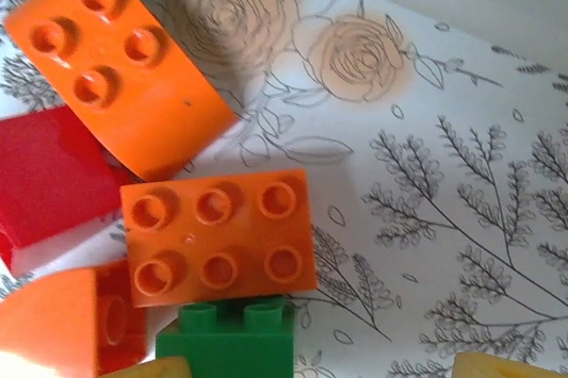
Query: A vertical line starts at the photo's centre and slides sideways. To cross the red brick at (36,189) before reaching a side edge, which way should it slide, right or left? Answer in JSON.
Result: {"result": "left"}
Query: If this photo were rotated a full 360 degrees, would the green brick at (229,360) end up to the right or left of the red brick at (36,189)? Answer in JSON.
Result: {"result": "right"}
